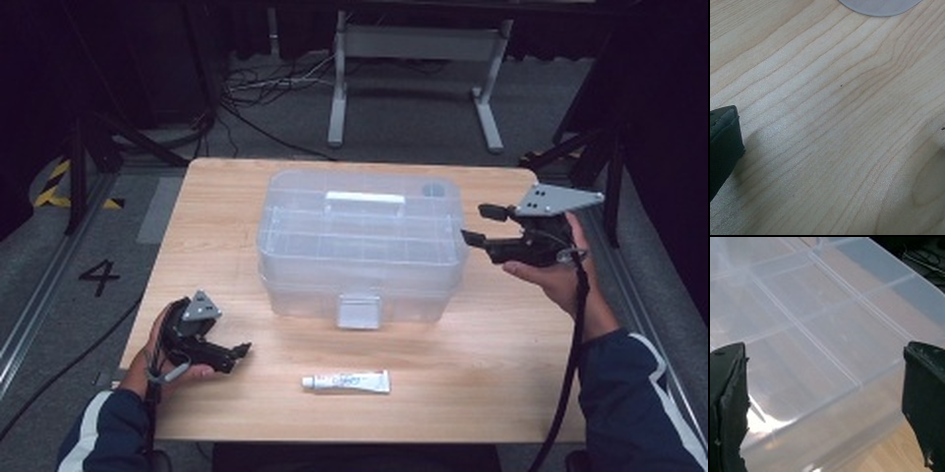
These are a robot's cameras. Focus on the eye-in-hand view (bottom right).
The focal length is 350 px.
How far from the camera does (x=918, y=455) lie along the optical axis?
0.34m

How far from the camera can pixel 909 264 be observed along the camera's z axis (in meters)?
1.90

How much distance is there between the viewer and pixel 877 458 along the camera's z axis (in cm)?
32.4

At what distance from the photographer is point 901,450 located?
337mm
